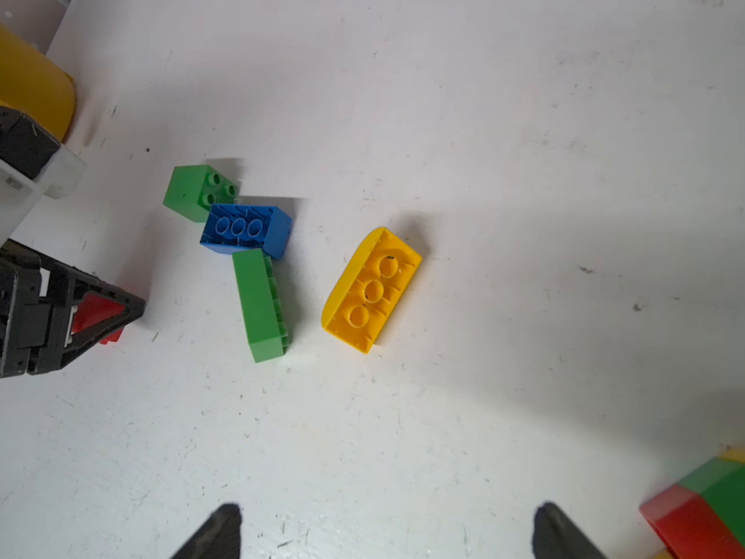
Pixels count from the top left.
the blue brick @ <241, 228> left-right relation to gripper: Left.
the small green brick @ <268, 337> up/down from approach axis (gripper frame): Down 3.8 cm.
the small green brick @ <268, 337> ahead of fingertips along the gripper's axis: 14.1 cm.
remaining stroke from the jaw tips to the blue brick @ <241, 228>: 22.3 cm.
